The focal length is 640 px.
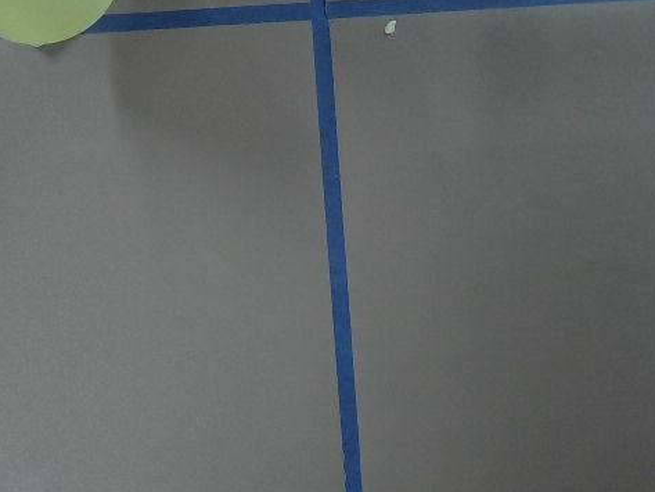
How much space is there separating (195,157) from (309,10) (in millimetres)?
104

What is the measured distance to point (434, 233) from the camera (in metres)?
0.370

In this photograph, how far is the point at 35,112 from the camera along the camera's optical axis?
0.350 metres

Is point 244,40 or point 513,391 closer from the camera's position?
point 244,40

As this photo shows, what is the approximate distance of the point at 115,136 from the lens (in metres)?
0.353

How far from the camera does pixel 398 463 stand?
0.377 meters

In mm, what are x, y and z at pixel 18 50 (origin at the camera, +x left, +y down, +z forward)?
(170, -108, 347)

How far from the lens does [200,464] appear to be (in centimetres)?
37.0

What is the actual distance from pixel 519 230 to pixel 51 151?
268mm

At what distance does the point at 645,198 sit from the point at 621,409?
4.86 inches

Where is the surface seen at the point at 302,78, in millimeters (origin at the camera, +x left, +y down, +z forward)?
(14, -94, 359)

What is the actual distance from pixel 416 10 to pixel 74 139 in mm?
205

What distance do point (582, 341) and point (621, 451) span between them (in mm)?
69

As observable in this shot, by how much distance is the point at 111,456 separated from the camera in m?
0.366

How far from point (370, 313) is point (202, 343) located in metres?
0.096

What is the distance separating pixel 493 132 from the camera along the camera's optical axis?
36.8 centimetres

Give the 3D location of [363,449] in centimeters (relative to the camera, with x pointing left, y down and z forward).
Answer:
(-2.1, 11.7, 37.5)

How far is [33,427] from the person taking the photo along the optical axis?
361mm

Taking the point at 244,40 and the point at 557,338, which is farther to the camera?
the point at 557,338

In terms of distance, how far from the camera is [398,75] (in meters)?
0.362
